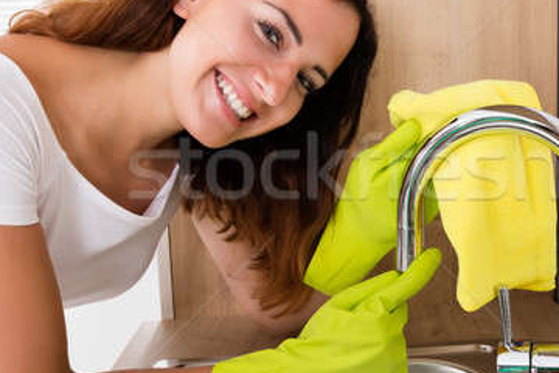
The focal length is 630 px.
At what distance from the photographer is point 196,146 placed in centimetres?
99

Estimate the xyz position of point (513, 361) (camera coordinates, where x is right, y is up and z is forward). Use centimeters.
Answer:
(21, -16, 55)

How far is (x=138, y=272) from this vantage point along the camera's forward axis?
94 cm

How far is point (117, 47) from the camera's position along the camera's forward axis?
834mm

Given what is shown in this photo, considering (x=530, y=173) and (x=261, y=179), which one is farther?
(x=261, y=179)

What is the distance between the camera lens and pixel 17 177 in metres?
0.60

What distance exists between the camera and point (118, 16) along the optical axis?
828mm

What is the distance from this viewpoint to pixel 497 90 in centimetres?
67

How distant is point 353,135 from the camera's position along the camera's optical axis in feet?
3.17

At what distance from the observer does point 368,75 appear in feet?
3.11

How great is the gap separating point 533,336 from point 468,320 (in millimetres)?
126

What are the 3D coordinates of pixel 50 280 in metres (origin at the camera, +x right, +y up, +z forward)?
(-0.21, -0.08, 0.60)

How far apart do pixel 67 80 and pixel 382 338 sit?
0.46 m

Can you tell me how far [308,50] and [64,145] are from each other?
0.30 metres

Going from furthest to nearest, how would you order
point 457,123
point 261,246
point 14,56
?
1. point 261,246
2. point 14,56
3. point 457,123

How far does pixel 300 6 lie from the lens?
0.74 metres

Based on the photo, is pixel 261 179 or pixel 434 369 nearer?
pixel 434 369

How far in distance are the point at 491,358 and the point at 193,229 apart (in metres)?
0.49

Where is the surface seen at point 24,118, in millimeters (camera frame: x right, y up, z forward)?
(-244, 66, 635)

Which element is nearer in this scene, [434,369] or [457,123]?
[457,123]

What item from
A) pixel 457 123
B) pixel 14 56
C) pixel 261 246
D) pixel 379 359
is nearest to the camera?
pixel 457 123

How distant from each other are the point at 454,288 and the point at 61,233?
0.60m

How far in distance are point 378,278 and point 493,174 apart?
0.52 feet
